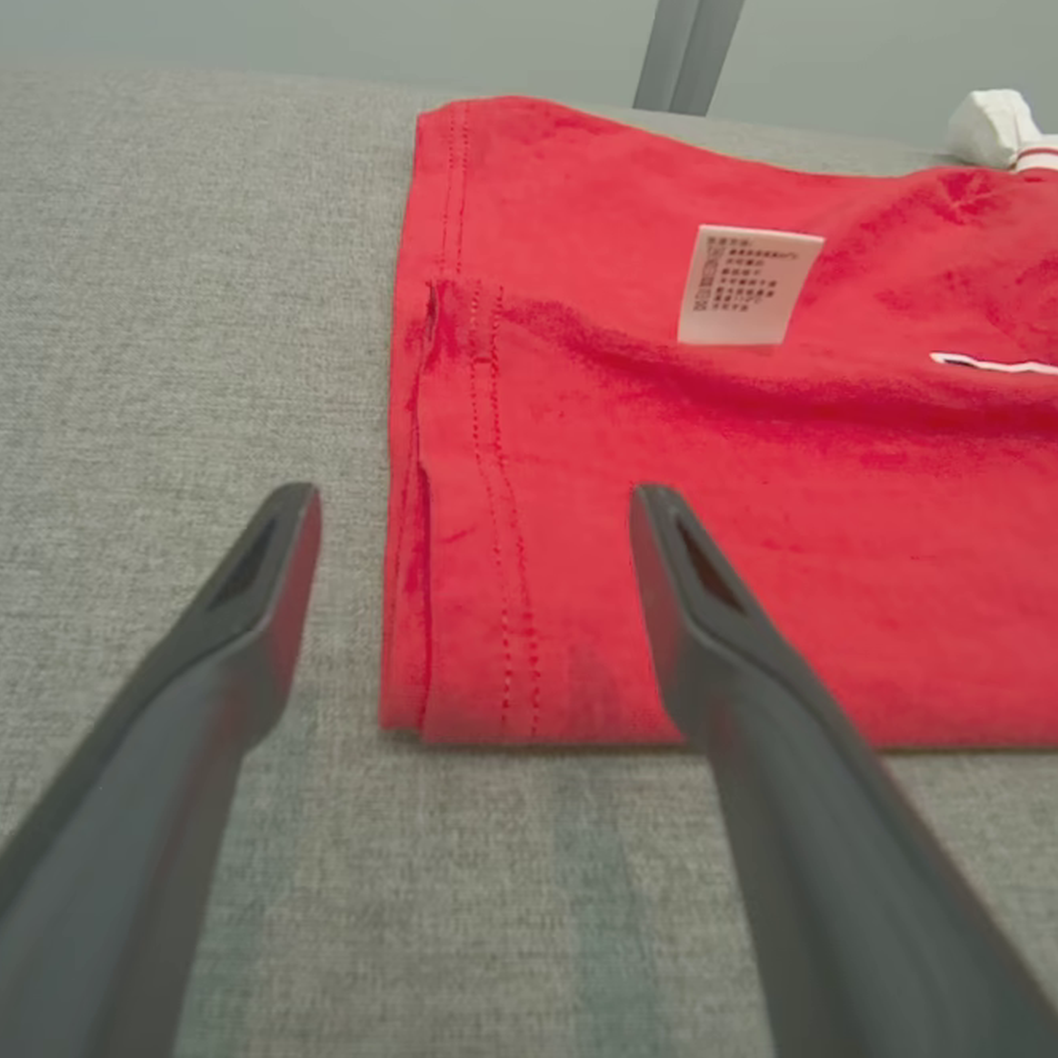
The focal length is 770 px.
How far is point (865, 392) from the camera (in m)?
0.17
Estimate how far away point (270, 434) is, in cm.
17.0
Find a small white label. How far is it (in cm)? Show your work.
Pixel: (749, 286)
Endpoints: (686, 280), (797, 296)
Span in pixels = √((797 - 686)² + (296 - 280)²) = 112 px
True span ≈ 2.6 cm
Distance = focal length · true span / span in pixels = 770 · 2.6 / 112 = 17.9 cm
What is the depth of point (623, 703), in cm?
12.7
